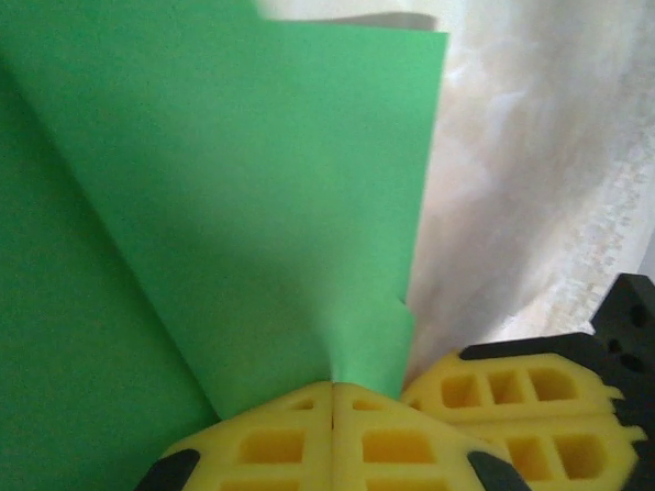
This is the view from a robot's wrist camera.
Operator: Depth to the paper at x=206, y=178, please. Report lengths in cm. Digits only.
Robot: 5.8
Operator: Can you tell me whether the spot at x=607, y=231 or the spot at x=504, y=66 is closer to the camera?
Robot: spot at x=504, y=66
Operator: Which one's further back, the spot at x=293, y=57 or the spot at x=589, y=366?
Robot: spot at x=589, y=366
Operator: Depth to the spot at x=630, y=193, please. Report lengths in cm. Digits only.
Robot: 30.2
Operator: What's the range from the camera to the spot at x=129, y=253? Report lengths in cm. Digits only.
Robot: 5.4
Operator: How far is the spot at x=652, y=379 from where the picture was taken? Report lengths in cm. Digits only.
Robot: 11.4
